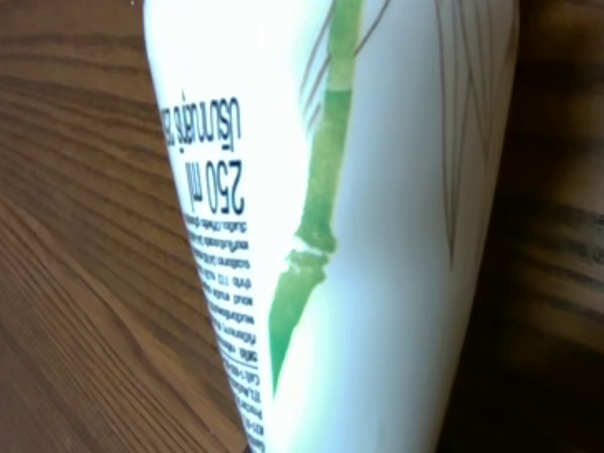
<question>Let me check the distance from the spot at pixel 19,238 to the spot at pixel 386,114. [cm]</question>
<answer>Roughly 23.5 cm.</answer>
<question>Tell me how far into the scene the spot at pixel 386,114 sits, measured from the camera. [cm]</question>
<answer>Roughly 5.4 cm.</answer>
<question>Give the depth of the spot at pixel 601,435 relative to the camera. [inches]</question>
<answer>Roughly 3.4 in.</answer>
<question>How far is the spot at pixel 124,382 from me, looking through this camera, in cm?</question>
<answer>Roughly 19.9 cm.</answer>
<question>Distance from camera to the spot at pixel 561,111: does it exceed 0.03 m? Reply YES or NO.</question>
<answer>YES.</answer>
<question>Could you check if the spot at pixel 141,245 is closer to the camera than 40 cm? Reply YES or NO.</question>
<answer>YES.</answer>
